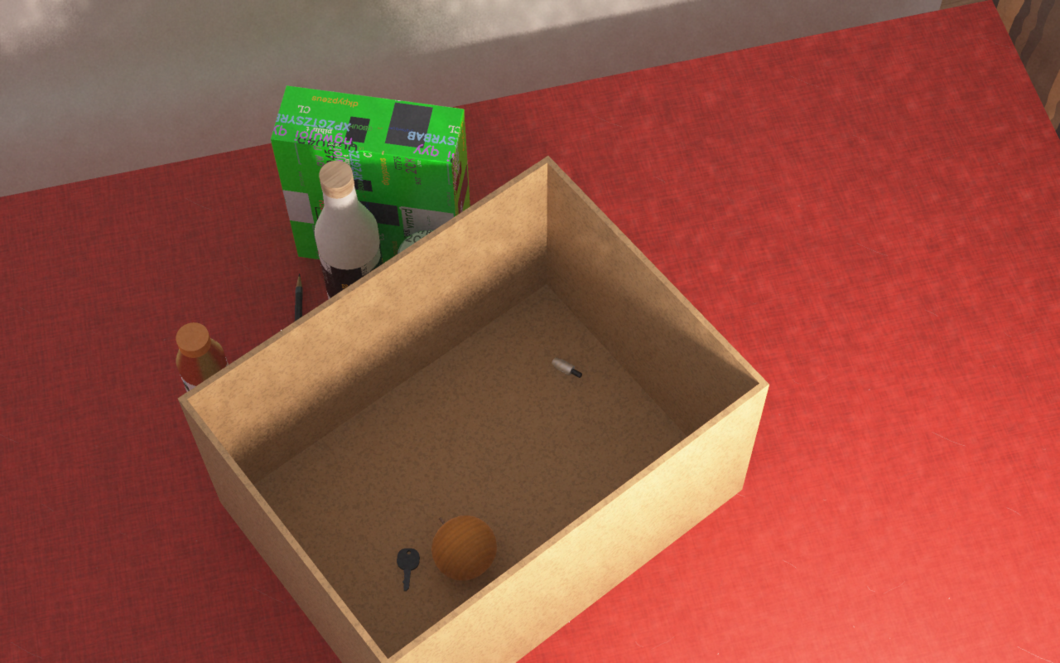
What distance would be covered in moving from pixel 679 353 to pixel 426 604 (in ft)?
1.080

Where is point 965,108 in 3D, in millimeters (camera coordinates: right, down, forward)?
(473, -242, 1846)

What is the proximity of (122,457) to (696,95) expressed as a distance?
2.370 ft

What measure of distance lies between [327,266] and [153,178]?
0.293 m

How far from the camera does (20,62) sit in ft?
5.934

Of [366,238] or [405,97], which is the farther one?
[405,97]

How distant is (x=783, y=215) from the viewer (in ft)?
5.840

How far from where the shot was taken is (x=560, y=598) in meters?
1.491

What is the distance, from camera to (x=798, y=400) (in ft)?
5.492

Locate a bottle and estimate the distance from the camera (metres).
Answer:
(344,231), 1.576 metres

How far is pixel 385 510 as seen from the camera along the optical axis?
1.616 meters

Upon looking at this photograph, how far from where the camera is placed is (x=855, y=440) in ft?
5.422

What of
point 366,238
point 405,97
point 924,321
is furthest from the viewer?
point 405,97

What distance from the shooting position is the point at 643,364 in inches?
64.51

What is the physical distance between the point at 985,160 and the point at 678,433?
47.0 cm

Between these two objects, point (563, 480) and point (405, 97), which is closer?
point (563, 480)

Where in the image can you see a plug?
(566, 367)

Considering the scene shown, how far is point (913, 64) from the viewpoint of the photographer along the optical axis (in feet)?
6.153

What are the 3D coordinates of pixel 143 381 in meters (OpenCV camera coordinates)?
(-0.384, 0.050, 1.688)
